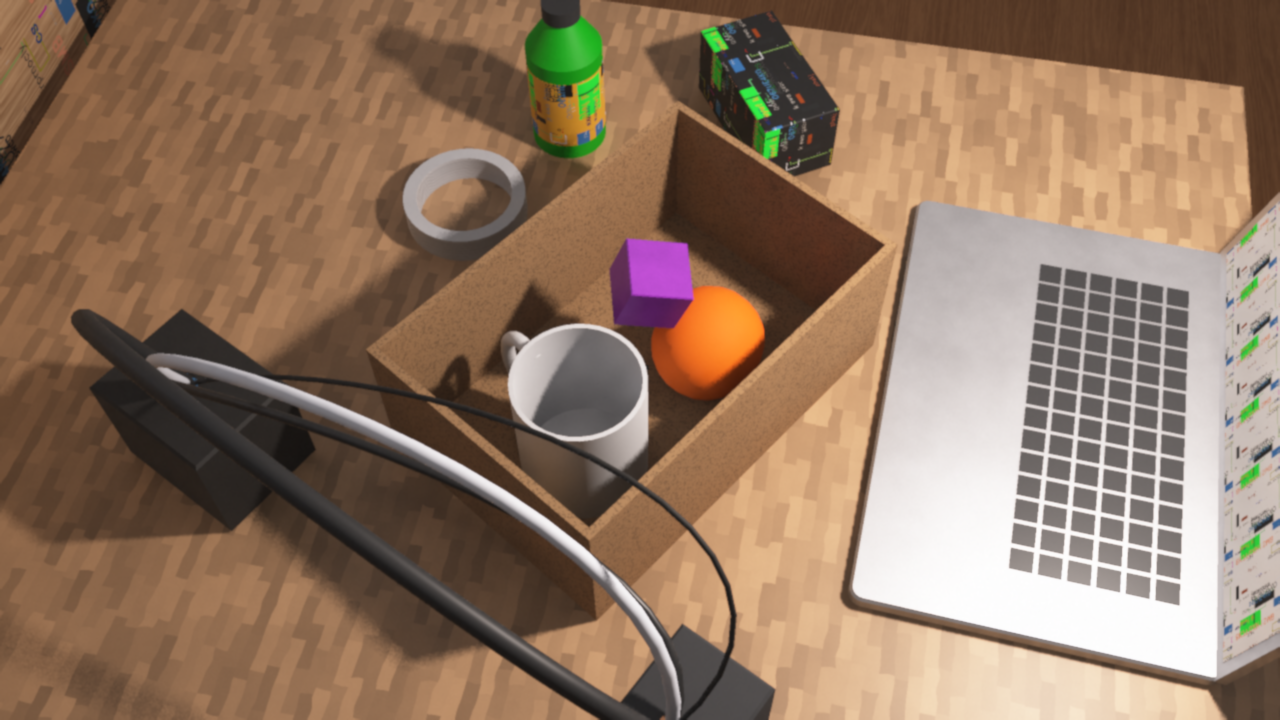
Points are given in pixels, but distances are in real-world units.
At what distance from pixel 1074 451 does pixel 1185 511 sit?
82 millimetres

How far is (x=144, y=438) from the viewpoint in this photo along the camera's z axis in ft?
2.873

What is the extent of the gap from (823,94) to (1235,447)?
403 mm

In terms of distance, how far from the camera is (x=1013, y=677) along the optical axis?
85.1cm

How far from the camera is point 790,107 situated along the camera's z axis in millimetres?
1042

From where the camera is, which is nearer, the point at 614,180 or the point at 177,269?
the point at 614,180

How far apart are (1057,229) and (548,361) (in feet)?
1.407

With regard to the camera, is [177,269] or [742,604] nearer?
[742,604]

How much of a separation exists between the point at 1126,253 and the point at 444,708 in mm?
615

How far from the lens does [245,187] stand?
1088 mm

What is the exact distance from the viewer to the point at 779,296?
1.017 metres

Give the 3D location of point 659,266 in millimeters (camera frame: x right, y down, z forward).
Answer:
(13, -62, 881)

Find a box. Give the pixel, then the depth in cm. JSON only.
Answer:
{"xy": [768, 93], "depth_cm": 105.1}

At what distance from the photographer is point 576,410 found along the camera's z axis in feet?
3.140

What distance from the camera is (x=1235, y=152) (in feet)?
3.608

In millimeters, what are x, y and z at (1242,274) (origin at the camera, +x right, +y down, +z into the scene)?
(445, -63, 977)

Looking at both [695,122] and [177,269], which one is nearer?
[695,122]

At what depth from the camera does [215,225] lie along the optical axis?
1065mm

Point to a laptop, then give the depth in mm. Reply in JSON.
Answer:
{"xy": [1082, 444], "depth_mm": 931}
